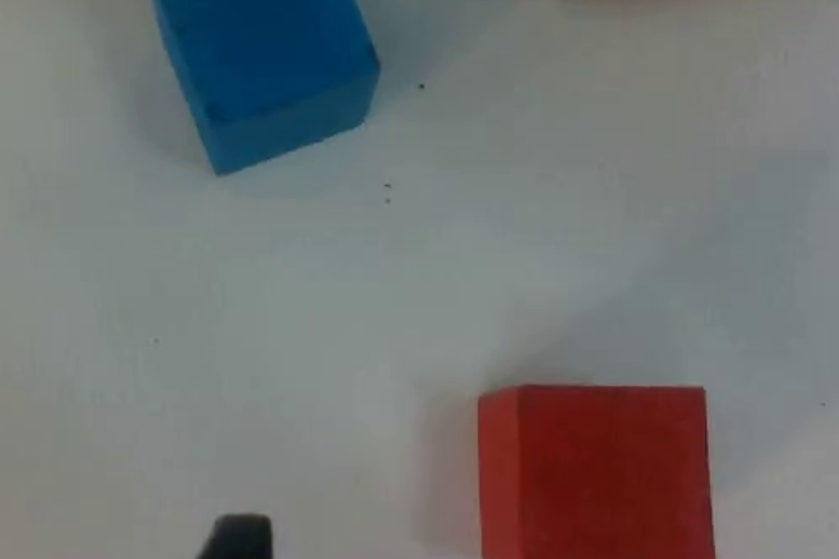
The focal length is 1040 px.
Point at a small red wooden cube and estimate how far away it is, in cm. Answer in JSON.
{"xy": [595, 481], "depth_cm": 26.2}
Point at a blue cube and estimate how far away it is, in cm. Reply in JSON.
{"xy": [263, 38], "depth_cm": 27.9}
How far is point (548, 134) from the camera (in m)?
0.33
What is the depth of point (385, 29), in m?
0.33
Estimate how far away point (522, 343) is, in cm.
31.7
